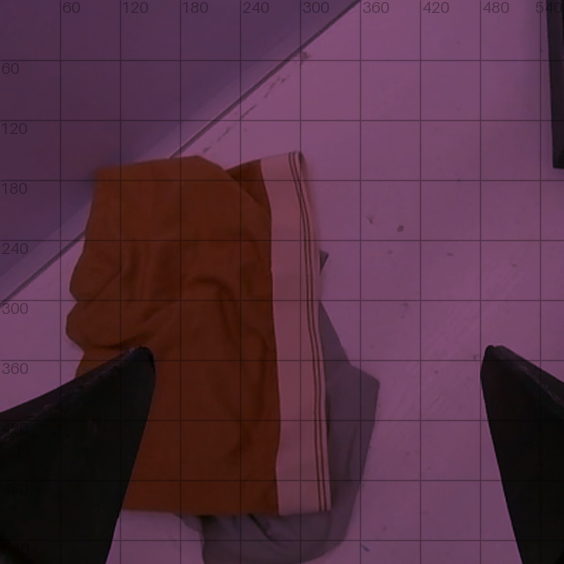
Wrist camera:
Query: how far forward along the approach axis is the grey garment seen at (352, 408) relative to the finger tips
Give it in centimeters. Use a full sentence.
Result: The gripper's remaining advance to be level with the grey garment seen at (352, 408) is 11.3 centimeters.
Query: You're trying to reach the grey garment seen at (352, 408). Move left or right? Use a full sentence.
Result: Relative to the gripper, the grey garment seen at (352, 408) is on the right.
